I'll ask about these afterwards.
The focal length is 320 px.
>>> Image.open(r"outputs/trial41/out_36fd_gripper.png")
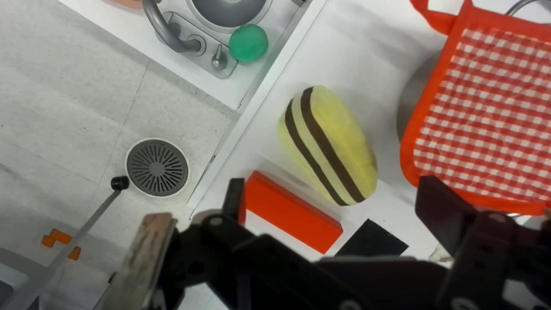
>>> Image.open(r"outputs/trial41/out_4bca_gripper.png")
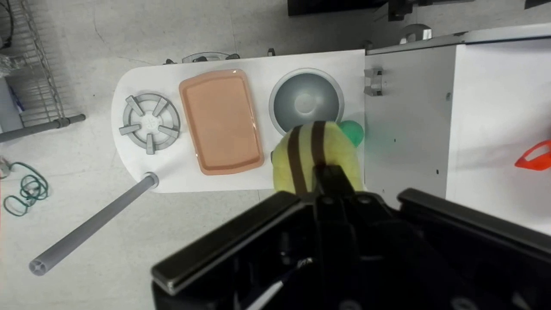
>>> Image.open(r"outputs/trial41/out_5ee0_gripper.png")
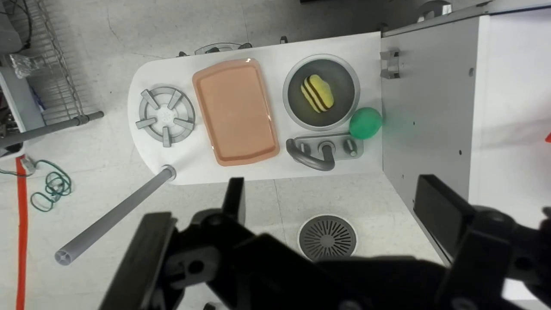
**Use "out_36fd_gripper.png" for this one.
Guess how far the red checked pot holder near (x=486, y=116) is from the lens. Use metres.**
The depth is 0.192 m.

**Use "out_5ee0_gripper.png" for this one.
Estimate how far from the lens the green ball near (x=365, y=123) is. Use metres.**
About 0.646 m from the camera.

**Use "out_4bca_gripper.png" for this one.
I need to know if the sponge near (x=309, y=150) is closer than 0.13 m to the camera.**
No

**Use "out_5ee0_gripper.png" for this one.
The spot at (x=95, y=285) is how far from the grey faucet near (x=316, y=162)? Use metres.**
Somewhere around 1.536 m.

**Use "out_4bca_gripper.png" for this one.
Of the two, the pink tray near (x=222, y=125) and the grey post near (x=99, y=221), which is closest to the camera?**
The grey post, by the look of it.

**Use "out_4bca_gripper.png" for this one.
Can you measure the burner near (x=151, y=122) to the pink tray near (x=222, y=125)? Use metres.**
Somewhere around 0.170 m.

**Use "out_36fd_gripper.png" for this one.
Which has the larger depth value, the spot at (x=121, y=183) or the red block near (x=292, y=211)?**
I think the spot at (x=121, y=183).

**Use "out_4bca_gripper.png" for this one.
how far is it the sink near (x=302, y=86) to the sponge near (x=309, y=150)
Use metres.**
It's about 0.542 m.

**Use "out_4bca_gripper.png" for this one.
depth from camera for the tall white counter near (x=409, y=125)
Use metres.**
0.419 m from the camera.

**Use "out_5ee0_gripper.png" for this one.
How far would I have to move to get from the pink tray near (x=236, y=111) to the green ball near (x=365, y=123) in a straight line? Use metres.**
Around 0.277 m.

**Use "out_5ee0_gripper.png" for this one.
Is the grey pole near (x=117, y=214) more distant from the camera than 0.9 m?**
No

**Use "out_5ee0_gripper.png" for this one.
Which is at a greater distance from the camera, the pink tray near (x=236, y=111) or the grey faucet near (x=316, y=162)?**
The pink tray lies farther out.

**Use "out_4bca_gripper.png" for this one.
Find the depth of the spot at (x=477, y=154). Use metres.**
I'd say 0.318 m.

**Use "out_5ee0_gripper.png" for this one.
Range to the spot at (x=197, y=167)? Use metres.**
About 0.774 m.

